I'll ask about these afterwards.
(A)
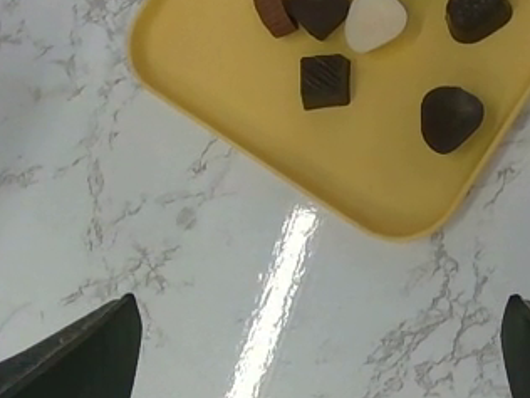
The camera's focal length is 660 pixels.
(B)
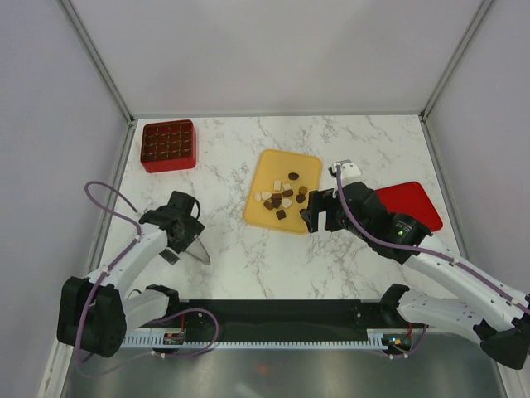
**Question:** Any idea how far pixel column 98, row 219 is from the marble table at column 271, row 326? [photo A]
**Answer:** 12.8 centimeters

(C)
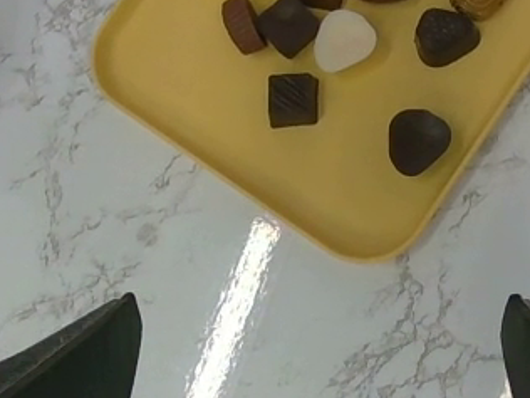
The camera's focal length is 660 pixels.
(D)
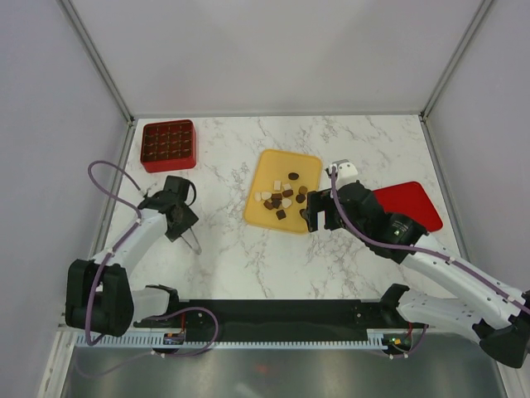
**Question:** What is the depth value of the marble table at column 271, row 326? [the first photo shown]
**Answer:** 36.3 centimeters

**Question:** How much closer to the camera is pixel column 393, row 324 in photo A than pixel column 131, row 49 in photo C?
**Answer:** 5.8 centimeters

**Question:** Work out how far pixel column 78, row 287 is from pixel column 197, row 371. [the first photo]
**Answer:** 9.3 centimeters

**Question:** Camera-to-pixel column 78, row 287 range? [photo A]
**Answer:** 40.7 centimeters

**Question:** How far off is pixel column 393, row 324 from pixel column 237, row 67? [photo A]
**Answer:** 17.2 centimeters

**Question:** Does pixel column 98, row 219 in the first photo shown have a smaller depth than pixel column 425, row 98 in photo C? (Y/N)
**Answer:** N

